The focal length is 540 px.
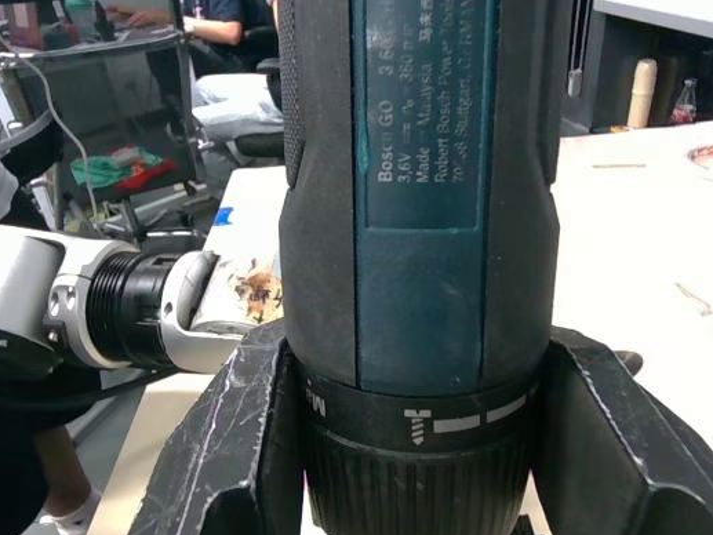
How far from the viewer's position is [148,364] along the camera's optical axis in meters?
0.27

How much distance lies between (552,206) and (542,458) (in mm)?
40

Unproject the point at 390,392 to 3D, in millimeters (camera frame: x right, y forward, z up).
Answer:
(4, 68, -16)

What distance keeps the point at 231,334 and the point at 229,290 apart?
20 millimetres

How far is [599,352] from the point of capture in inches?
2.85

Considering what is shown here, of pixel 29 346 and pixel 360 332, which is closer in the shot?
pixel 360 332

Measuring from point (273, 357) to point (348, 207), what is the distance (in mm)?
24

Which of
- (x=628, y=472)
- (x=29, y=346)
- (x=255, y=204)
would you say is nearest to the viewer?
(x=628, y=472)

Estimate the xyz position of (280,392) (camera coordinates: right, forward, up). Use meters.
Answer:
(-0.009, 0.069, -0.016)

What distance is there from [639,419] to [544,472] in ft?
0.08

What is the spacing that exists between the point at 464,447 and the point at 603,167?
623 millimetres

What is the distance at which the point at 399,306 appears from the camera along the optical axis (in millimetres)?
65

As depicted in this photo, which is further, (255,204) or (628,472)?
(255,204)

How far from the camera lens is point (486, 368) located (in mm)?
68

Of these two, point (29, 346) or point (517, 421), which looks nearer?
point (517, 421)

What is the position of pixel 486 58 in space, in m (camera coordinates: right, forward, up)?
(0.014, 0.059, 0.023)

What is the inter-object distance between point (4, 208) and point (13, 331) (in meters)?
0.47

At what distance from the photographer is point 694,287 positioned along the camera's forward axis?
40.5 cm

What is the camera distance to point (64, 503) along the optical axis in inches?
38.59

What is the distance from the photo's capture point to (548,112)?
0.211 feet

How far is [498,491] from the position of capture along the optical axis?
0.254ft

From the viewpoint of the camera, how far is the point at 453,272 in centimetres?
6.4

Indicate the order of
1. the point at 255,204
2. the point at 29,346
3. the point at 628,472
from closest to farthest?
the point at 628,472 → the point at 29,346 → the point at 255,204
